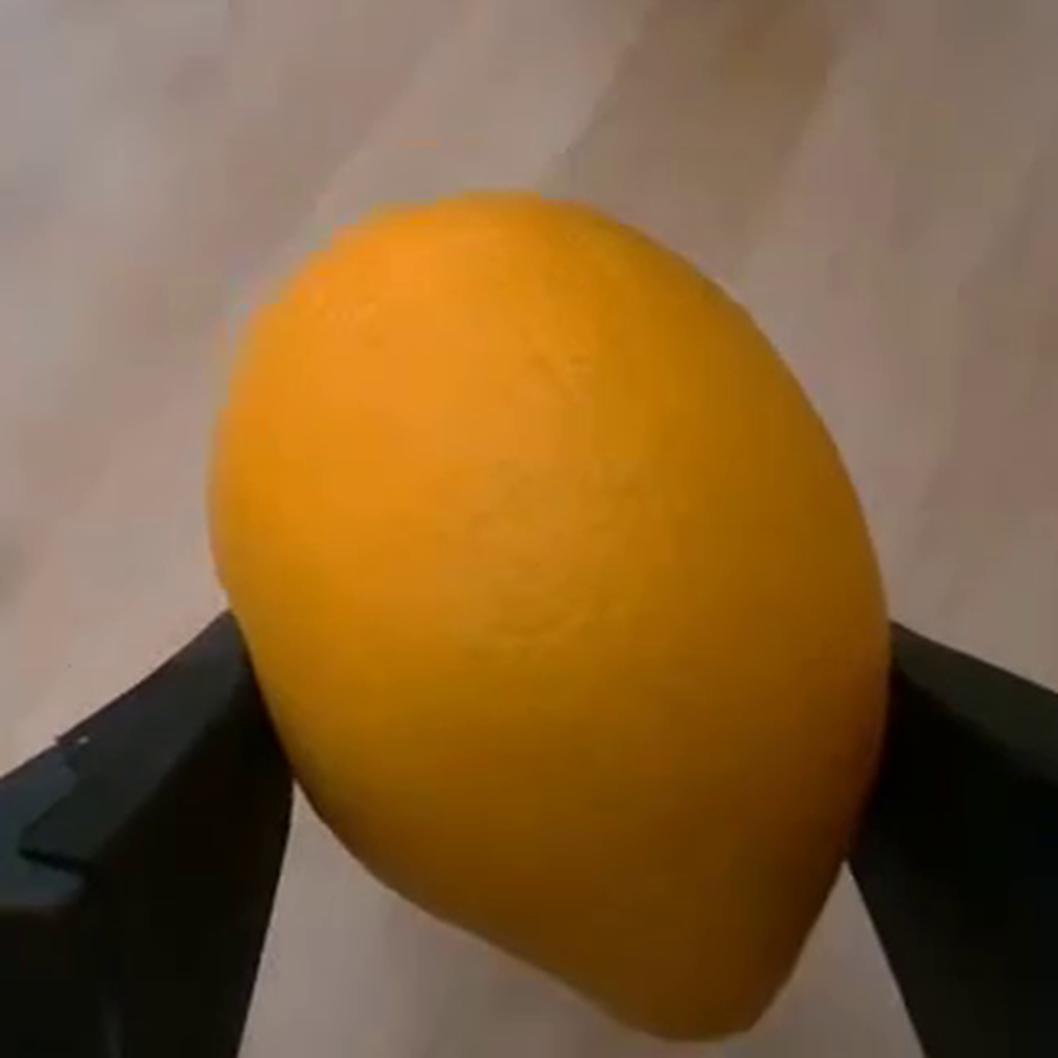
(1) What width must the gripper clear to close on the orange citrus?
[A] 5.9 centimetres
[B] 16.8 centimetres
[C] 9.9 centimetres
Solution: [A] 5.9 centimetres
(2) Quick one: depth of the orange citrus?
[A] 11.4 centimetres
[B] 7.1 centimetres
Solution: [B] 7.1 centimetres
